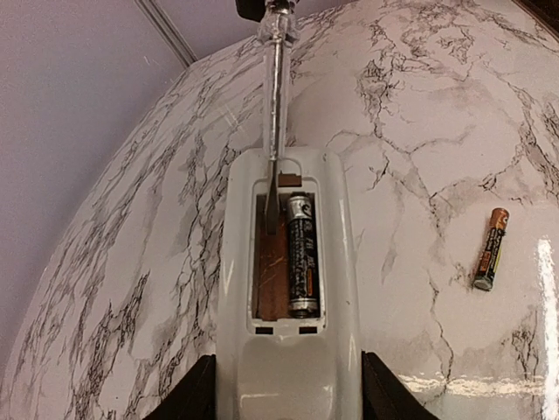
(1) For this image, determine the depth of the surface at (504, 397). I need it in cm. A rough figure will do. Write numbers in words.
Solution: eight centimetres
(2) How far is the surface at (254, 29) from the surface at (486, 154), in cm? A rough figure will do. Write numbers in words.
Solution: sixty-four centimetres
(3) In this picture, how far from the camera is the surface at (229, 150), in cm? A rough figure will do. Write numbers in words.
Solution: twenty-nine centimetres
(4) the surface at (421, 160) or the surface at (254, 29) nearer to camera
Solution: the surface at (421, 160)
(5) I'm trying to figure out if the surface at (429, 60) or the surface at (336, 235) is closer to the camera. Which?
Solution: the surface at (336, 235)
